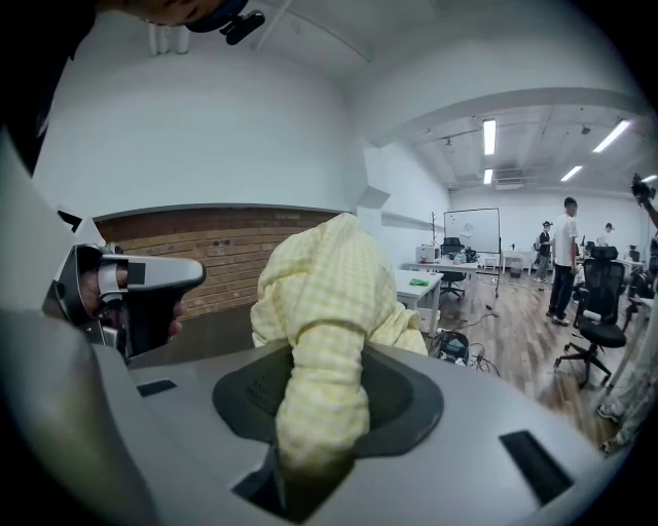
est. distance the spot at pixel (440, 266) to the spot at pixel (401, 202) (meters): 1.03
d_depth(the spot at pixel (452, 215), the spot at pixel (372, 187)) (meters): 1.45
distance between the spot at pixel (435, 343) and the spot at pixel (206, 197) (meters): 2.21
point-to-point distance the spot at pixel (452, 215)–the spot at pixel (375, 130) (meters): 2.68
